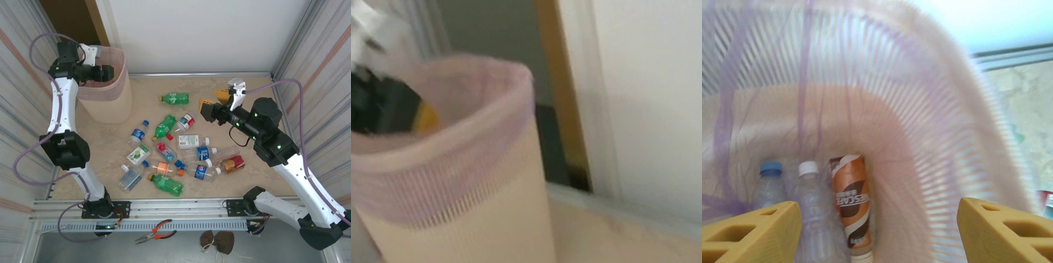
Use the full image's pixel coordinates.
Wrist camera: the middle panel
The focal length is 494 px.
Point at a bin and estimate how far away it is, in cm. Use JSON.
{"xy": [464, 233], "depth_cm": 56.3}
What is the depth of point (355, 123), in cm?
47.4
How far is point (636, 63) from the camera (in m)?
0.747
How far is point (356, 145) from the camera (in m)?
0.679
